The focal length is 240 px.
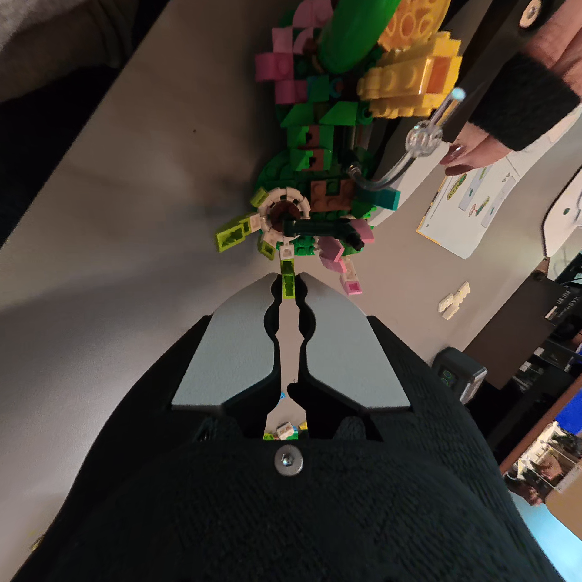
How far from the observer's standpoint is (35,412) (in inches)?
5.33

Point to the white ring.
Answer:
(283, 214)

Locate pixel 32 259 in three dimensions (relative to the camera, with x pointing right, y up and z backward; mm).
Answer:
(-113, 14, -106)

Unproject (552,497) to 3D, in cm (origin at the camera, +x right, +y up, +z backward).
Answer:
(117.9, -93.3, -110.2)

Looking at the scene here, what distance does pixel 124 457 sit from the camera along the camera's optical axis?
0.054 meters

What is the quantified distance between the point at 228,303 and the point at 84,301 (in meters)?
0.082

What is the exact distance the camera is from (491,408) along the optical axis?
1384 mm

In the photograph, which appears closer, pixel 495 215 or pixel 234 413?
pixel 234 413

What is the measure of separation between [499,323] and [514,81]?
1.976 ft

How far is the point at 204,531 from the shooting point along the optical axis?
0.041m

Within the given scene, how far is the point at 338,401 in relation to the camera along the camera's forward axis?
66 mm

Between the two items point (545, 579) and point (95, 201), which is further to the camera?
point (95, 201)

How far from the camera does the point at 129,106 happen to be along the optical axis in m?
0.100

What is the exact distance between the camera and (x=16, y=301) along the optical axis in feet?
0.361

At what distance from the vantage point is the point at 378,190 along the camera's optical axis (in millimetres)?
112

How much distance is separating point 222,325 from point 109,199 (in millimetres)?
81

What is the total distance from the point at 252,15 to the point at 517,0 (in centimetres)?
9.6

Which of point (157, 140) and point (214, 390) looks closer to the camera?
point (214, 390)
